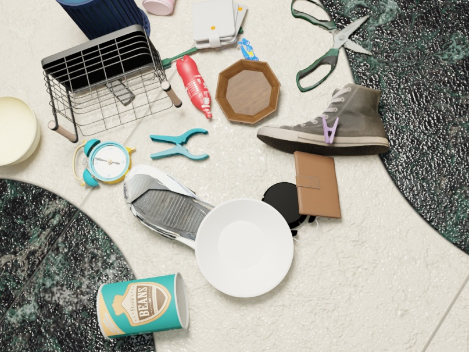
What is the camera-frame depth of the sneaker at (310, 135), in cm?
99.2
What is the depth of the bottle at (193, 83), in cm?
108.4
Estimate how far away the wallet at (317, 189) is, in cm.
97.5
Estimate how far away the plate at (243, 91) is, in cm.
105.6
